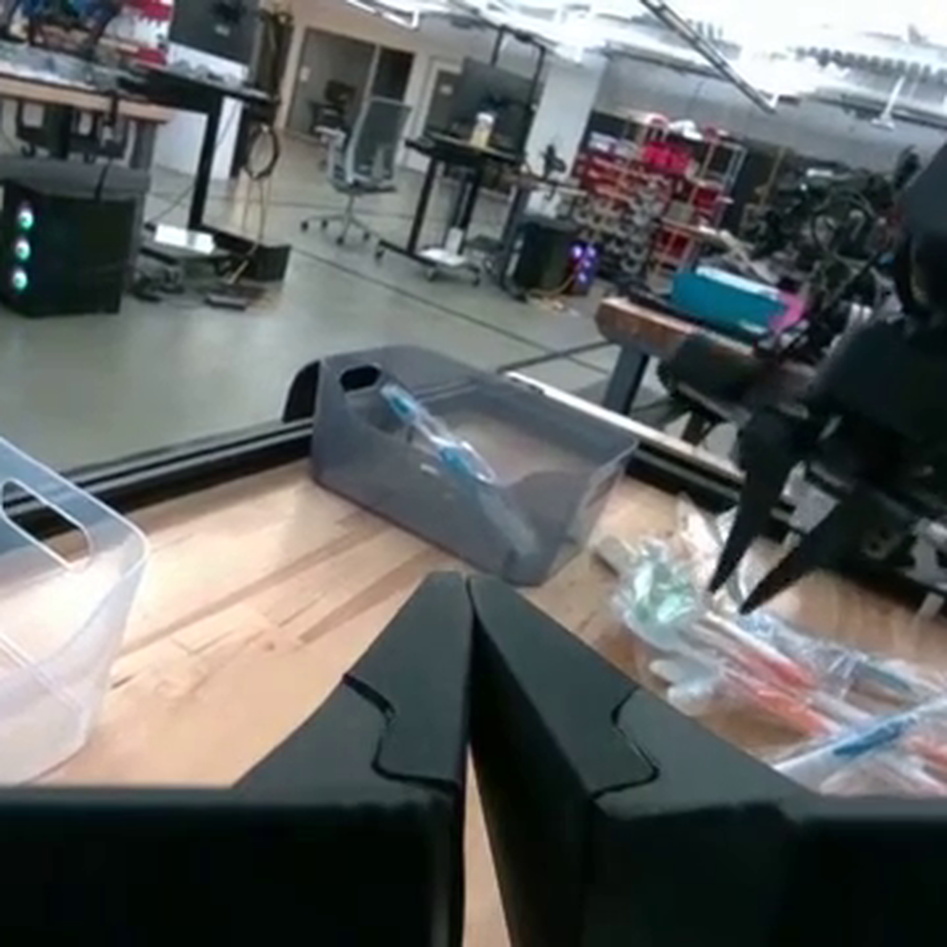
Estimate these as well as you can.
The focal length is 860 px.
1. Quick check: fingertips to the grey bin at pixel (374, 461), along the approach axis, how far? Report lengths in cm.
approx. 42.5 cm
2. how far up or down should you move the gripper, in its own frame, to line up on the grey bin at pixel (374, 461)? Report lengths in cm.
down: 12.1 cm
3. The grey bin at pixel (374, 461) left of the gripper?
yes
